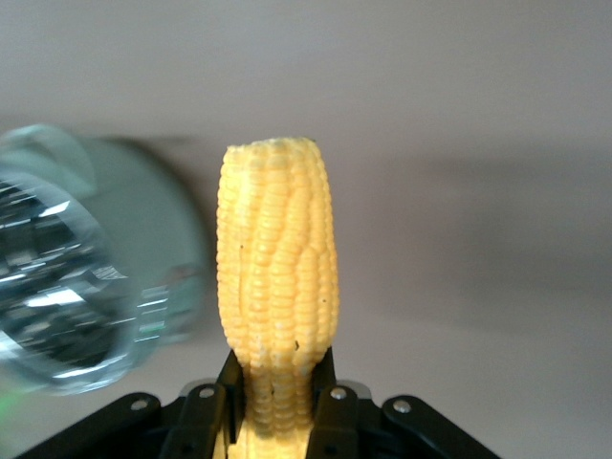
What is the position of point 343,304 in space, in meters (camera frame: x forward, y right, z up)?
(0.416, 0.040, -0.083)

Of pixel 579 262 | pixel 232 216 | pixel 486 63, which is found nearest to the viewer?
pixel 232 216

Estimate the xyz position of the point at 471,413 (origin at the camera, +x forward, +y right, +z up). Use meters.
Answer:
(0.432, 0.192, -0.215)

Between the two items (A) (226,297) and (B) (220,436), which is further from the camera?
(A) (226,297)

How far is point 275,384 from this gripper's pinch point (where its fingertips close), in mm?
33

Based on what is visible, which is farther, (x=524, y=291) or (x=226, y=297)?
(x=524, y=291)

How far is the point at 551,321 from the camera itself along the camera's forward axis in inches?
14.39

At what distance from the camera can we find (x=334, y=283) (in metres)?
0.139

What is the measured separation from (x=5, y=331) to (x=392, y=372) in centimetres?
40.9

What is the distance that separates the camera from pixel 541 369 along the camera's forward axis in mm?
388

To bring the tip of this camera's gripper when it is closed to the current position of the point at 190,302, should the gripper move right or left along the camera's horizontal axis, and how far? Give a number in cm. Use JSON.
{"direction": "left", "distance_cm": 10.3}

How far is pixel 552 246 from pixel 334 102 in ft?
0.785

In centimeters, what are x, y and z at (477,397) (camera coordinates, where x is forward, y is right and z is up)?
(42.2, 19.4, -19.1)

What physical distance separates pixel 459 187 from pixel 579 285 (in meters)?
0.148

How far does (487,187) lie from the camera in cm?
33.2

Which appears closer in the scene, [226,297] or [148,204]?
[226,297]

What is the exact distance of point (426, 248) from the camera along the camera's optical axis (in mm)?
368

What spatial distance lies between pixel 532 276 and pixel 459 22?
9.37 inches

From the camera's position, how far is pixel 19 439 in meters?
0.693

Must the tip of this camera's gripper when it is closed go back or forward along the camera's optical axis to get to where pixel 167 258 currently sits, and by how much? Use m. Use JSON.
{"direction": "forward", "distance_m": 0.176}

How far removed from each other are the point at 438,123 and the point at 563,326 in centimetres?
23.9

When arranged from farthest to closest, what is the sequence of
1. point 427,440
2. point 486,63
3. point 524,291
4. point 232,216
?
point 524,291
point 486,63
point 232,216
point 427,440

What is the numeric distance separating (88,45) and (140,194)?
16.8 cm

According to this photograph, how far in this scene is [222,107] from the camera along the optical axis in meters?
0.362

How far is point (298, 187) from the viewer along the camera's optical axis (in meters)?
0.128

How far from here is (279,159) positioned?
126 mm

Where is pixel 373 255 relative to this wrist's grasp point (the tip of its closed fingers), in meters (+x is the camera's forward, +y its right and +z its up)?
(0.221, 0.078, 0.034)
